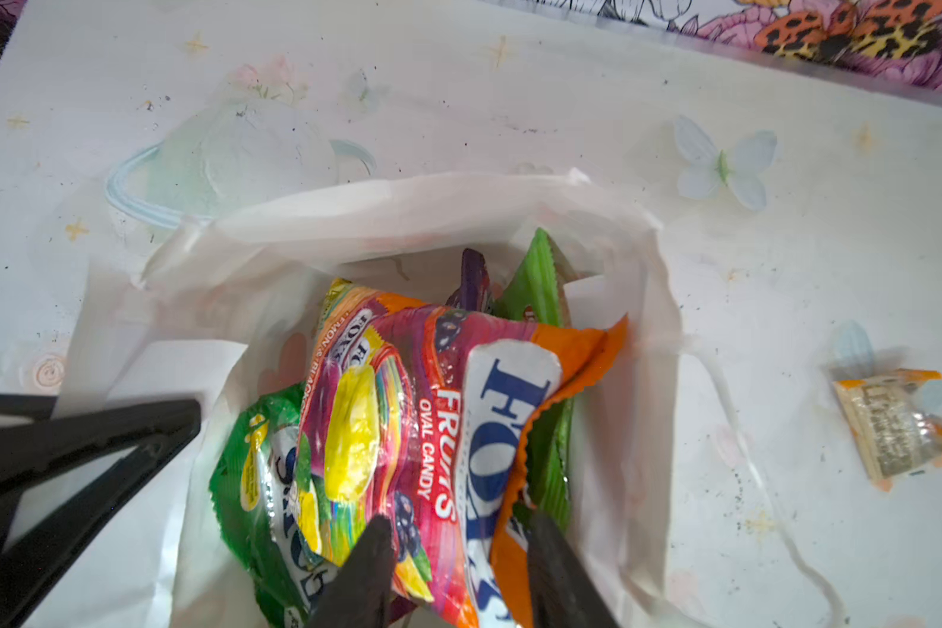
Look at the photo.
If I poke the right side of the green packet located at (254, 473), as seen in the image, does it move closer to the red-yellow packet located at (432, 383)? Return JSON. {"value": "no"}
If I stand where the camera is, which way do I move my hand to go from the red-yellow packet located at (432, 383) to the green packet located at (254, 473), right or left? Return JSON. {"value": "left"}
